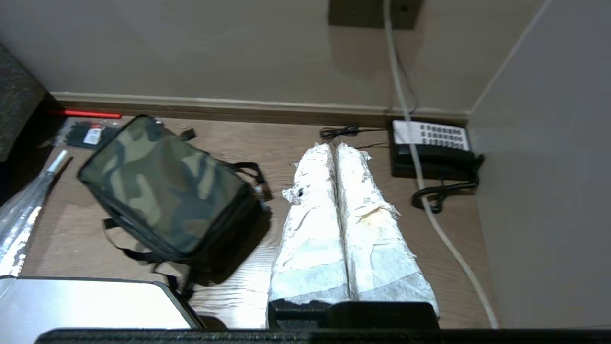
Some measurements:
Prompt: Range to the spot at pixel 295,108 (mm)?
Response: 852

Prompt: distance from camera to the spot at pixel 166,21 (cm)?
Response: 65.2

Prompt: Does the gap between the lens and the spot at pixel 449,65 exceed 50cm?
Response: Yes.

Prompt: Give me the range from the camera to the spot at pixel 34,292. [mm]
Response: 427

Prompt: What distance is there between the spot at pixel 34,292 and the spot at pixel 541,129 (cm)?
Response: 86.0

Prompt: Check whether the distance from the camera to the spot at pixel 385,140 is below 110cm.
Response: Yes.

